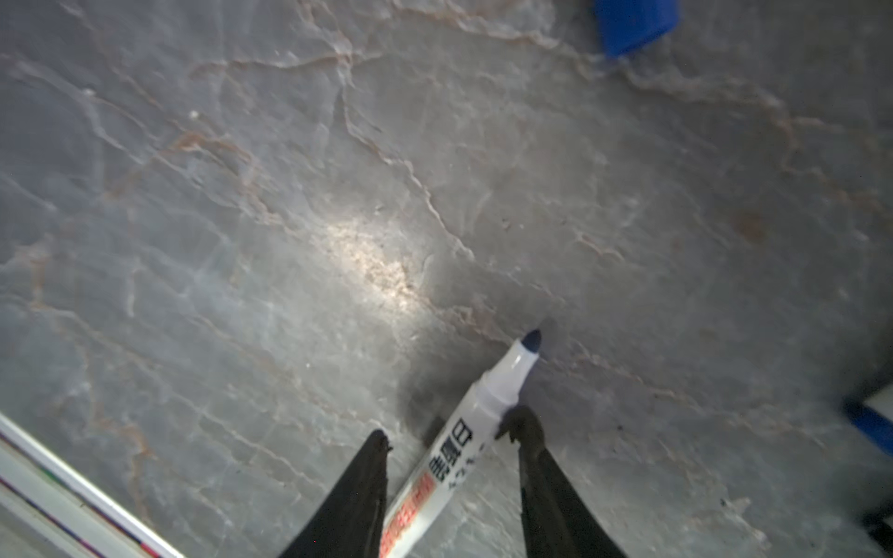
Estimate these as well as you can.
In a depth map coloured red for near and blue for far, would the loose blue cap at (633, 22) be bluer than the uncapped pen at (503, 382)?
no
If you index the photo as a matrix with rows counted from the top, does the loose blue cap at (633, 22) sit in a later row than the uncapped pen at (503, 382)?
no
